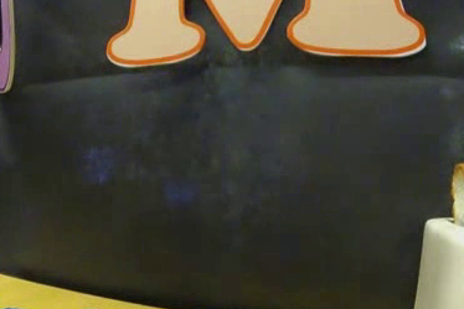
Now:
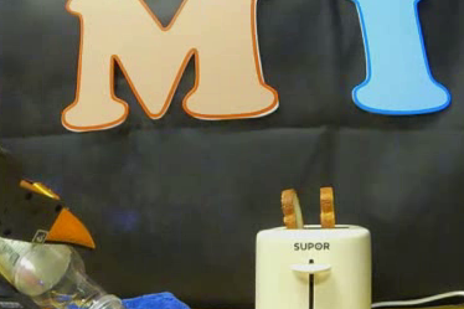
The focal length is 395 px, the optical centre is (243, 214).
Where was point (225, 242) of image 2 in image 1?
[344, 233]
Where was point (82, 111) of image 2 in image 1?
[137, 38]
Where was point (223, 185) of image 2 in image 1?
[346, 152]
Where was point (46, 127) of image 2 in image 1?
[86, 65]
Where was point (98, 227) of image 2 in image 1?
[154, 207]
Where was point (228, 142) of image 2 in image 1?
[353, 88]
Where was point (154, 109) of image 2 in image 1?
[244, 37]
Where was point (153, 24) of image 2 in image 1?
out of view
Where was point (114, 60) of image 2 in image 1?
out of view
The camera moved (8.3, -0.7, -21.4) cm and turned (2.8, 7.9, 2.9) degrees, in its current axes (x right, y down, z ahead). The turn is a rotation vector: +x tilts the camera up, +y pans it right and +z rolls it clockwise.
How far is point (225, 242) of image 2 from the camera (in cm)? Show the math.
Same point in image 1: (344, 233)
Lens distortion: small
With the camera's turn undone = (344, 233) rotated by (-2.8, -7.9, -2.9) degrees = (289, 248)
Shift in x = 289 - 225 = 64 px
Pixels from centre = 289 - 243 = 46 px
Depth = (focal length · move right - pixels from centre · move ahead) / shift = (395 · 8.3 - 46 · (-21.4)) / 64 = (3278.5 - (-984.4)) / 64 = 4262.9 / 64 = 66.6 cm
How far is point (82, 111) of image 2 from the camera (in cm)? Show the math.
Same point in image 1: (137, 38)
Lens distortion: too large to triangulate
Depth by eye ≈ 65.2 cm
